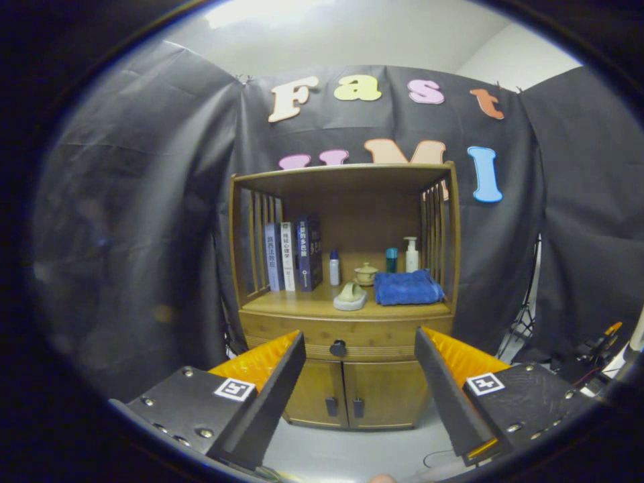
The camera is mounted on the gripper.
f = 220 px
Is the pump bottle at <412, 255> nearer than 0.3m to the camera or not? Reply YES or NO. NO
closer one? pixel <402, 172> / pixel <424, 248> pixel <402, 172>
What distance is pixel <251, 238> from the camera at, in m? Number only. 0.629
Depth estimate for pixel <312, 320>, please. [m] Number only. 0.482
